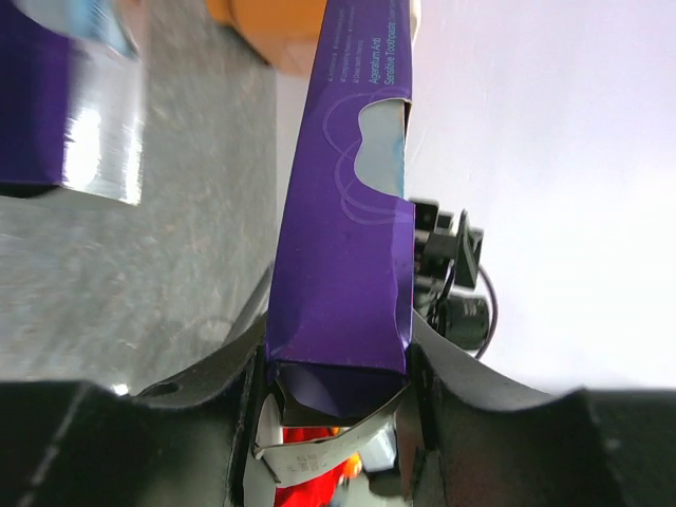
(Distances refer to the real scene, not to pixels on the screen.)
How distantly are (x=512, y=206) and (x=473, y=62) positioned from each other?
275 mm

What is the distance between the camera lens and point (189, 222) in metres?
0.363

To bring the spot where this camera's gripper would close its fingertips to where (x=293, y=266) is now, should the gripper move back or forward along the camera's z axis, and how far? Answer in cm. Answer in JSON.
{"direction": "back", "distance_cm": 3.8}

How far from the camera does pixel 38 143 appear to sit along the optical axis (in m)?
0.145

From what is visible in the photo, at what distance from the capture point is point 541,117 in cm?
75.4

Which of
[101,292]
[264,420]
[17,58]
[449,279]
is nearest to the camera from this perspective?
[264,420]

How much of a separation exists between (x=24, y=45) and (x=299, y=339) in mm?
148

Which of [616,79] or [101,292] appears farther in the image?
[616,79]

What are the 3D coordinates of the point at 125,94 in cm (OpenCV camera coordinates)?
(-9.5, -7.0, 17.7)

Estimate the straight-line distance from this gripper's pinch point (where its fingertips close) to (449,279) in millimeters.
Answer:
303

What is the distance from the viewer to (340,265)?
111mm

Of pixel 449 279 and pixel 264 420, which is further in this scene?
pixel 449 279

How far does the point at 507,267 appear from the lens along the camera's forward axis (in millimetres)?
843

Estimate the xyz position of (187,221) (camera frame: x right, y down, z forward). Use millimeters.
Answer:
(-135, -30, 358)

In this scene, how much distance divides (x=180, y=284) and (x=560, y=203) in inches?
28.63

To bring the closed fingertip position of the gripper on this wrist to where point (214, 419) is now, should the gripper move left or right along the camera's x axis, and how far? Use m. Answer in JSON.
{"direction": "left", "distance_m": 0.016}

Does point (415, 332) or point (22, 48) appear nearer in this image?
point (415, 332)

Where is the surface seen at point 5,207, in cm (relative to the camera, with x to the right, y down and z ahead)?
(-13.8, -2.0, 16.8)

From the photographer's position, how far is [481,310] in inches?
19.54

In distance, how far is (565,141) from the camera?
765mm

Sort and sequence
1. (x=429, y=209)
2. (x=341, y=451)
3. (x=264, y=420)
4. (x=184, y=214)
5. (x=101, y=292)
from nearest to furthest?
(x=264, y=420), (x=341, y=451), (x=101, y=292), (x=184, y=214), (x=429, y=209)

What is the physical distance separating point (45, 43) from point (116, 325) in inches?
6.47

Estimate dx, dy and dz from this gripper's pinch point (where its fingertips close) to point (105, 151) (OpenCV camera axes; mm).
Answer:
(-95, -61, 17)

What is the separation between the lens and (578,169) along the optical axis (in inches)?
30.69

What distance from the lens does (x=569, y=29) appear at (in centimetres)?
71.2

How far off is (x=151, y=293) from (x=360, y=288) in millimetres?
240

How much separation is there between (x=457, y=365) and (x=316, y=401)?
4.2 centimetres
